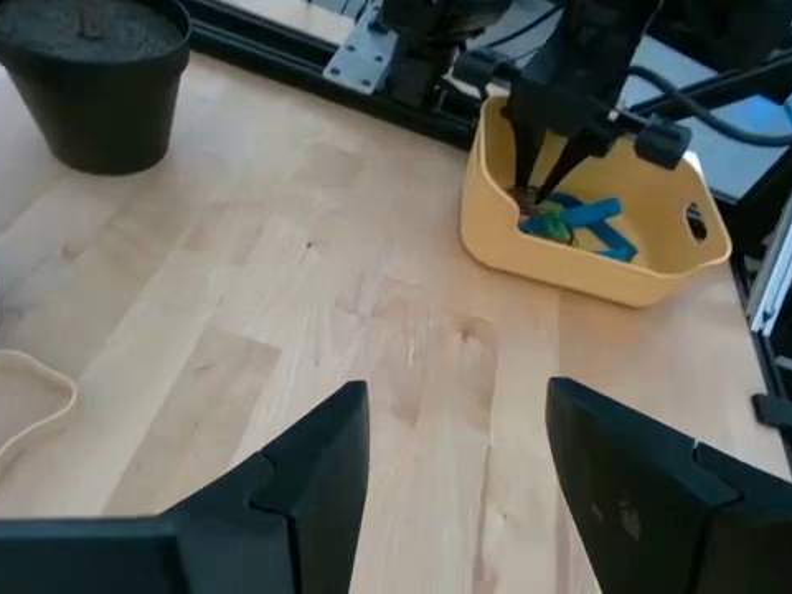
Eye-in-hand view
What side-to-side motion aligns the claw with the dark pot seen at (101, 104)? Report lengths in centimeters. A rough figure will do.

Left 20 centimeters

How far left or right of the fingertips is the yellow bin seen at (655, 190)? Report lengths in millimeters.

Right 216 millimeters

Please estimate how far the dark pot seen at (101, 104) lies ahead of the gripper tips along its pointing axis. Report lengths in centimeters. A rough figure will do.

25 centimeters

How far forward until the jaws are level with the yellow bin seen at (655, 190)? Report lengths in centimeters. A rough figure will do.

39 centimeters

